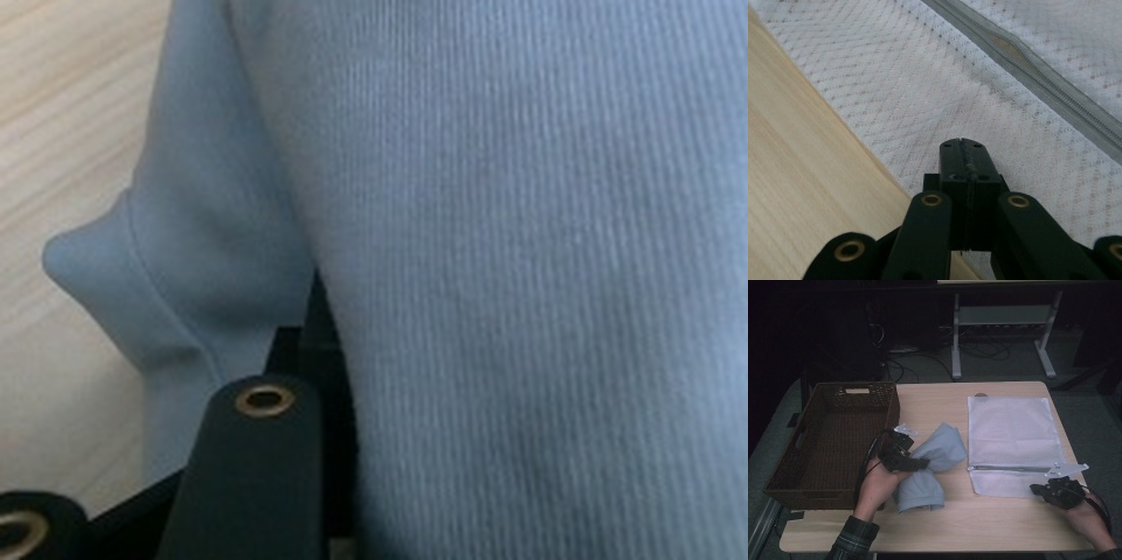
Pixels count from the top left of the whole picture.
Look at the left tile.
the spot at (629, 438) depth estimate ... 0.061 m
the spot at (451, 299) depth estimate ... 0.070 m
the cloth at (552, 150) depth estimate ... 0.066 m
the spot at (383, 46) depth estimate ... 0.074 m
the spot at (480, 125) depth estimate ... 0.069 m
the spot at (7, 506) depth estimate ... 0.067 m
